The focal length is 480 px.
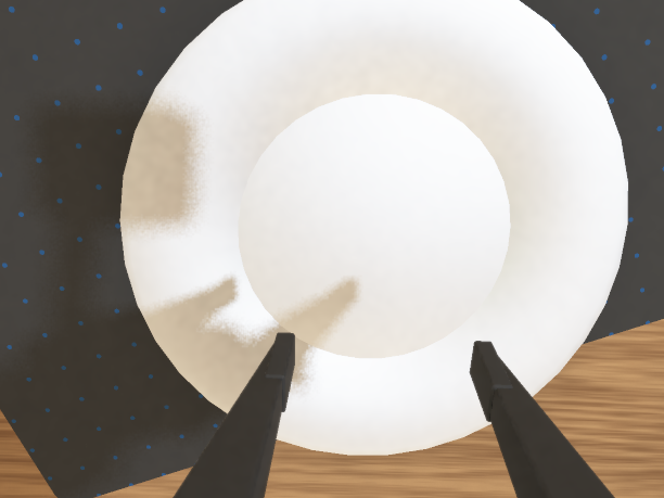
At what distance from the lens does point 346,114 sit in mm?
199

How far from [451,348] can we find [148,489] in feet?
0.57

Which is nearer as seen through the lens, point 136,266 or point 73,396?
point 136,266

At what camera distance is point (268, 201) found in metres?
0.21

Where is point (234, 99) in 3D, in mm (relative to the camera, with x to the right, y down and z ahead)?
(-38, -59, 189)

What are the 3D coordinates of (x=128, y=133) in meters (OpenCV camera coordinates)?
(-0.085, -0.048, 0.203)

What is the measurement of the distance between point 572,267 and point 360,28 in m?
0.14

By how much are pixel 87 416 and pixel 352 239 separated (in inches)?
6.25

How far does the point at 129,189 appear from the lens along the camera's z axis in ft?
0.63

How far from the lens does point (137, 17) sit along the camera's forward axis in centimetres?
19.1

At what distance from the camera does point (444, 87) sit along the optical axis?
193 millimetres

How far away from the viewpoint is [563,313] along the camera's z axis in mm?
216

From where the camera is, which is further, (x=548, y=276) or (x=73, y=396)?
(x=73, y=396)

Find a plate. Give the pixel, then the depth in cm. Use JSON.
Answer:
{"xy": [374, 201], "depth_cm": 20.9}

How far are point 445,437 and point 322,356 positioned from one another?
7.1cm

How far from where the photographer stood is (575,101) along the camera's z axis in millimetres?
189

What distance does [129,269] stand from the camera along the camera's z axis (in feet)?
0.67
